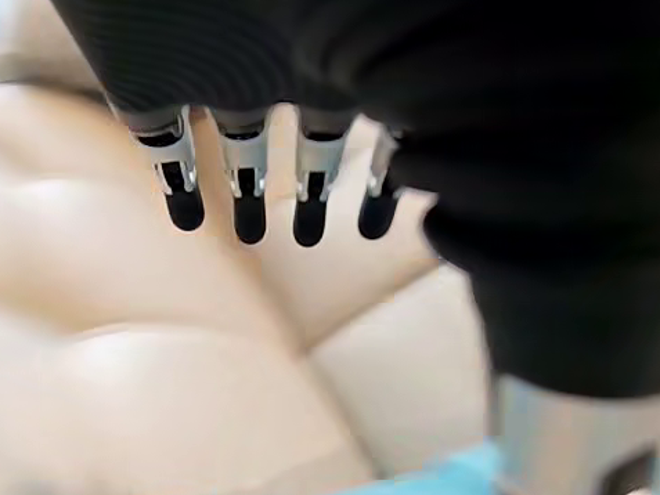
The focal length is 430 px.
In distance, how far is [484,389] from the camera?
0.43 m

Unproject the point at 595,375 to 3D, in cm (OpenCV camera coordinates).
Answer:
(4.2, 2.0, 6.8)

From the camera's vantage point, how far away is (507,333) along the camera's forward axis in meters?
0.07

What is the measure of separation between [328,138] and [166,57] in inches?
3.71

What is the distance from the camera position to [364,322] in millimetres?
506

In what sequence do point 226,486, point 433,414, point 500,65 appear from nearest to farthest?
point 500,65, point 226,486, point 433,414

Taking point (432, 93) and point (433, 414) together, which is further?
point (433, 414)

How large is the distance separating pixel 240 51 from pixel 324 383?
0.42m

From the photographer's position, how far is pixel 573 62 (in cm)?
5.1

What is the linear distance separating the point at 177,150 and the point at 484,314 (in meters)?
0.11

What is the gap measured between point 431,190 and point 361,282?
46.7 centimetres

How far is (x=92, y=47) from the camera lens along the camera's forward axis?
71 millimetres

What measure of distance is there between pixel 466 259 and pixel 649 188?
24 mm

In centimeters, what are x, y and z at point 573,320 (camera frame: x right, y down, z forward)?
(3.6, 1.1, 6.4)

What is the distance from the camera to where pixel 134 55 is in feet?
0.23

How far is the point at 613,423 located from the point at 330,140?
0.404 ft

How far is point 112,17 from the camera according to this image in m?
0.07

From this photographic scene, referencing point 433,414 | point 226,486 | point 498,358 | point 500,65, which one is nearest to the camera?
point 500,65

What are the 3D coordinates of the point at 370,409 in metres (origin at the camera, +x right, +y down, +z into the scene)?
(0.043, 0.176, 0.450)

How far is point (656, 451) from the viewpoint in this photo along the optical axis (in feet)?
0.26

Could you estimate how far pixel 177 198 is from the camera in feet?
0.56

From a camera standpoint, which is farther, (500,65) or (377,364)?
(377,364)

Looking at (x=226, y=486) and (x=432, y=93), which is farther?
(x=226, y=486)
